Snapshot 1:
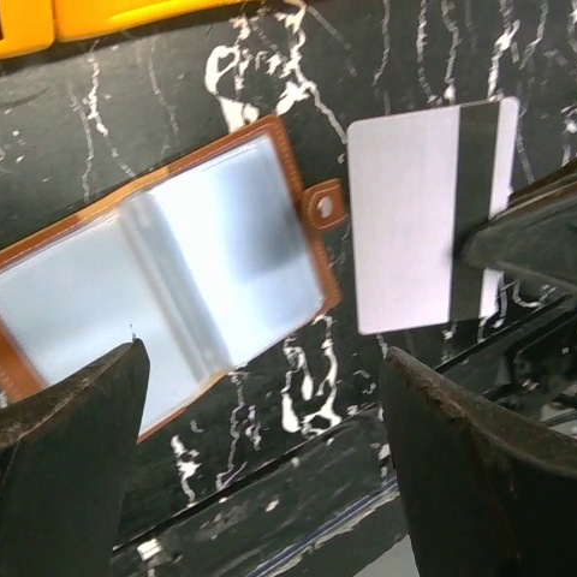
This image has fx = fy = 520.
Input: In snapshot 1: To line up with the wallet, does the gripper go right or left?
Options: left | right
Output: left
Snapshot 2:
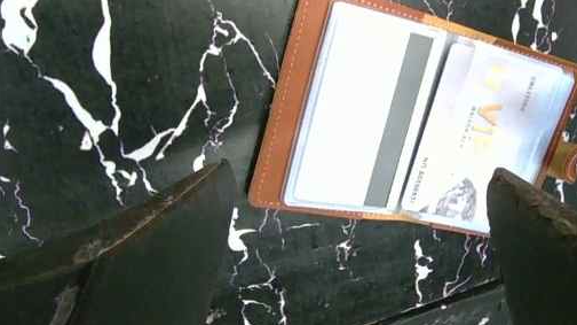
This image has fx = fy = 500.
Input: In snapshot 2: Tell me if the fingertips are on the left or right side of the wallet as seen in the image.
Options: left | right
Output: left
